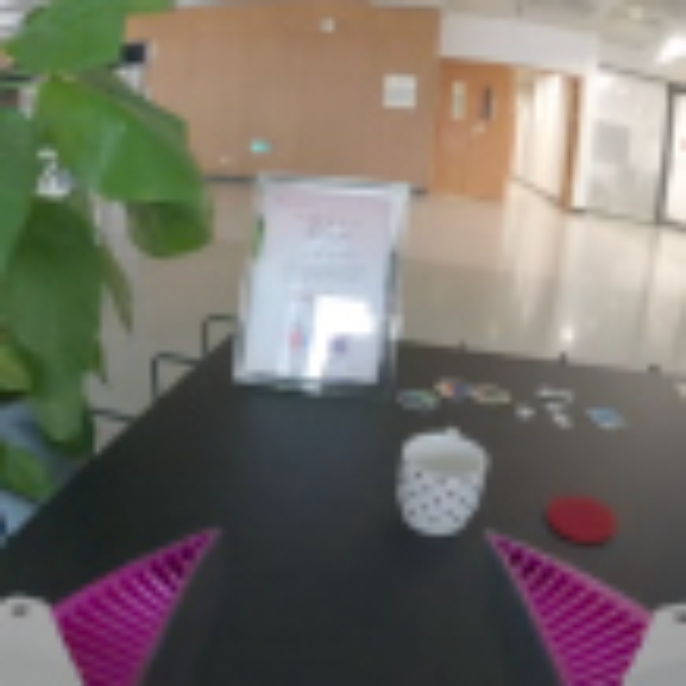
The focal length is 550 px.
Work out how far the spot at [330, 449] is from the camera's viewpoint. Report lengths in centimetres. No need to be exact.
Its depth is about 70 cm.
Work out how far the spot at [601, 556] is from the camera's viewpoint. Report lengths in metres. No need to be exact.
Roughly 0.52 m from the viewpoint.
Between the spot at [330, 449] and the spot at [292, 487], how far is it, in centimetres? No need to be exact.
Around 10 cm.
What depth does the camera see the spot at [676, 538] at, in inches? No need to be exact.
The depth is 21 in.
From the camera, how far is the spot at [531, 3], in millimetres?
I'd estimate 5879 mm.
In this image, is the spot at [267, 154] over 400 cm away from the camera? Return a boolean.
true
